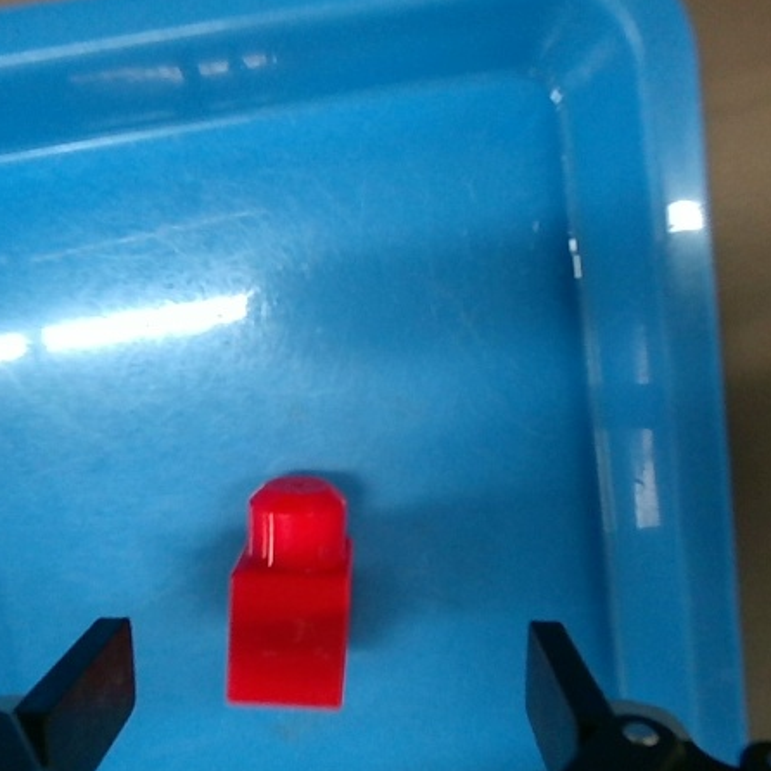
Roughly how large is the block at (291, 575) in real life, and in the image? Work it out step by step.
Physical size ≈ 6.0 cm
Edges: (285, 705), (296, 476)
Size in the image = √((296 - 285)² + (705 - 476)²) = 229 px
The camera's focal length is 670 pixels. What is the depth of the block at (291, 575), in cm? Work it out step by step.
Depth = focal length · physical size / size in the image = 670 · 6.0 / 229 = 17.6 cm
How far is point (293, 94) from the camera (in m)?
0.178
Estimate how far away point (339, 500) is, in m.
0.181
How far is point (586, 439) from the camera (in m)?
0.198
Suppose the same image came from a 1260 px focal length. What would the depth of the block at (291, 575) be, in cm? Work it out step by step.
Depth = focal length · physical size / size in the image = 1260 · 6.0 / 229 = 33.0 cm
